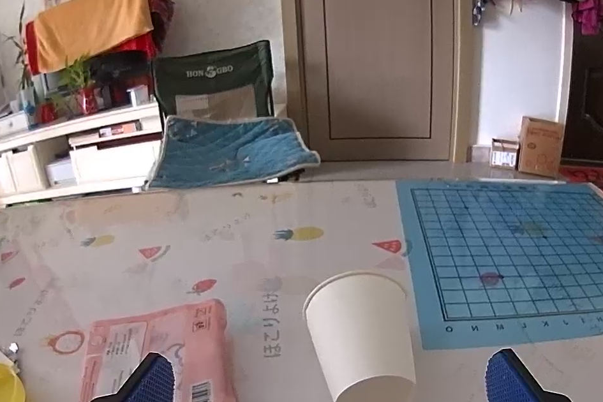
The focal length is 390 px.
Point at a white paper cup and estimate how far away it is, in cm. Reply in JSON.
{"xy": [363, 346], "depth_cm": 23.5}
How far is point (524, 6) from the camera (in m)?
1.577
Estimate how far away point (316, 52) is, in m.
1.786
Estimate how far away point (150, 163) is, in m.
1.729
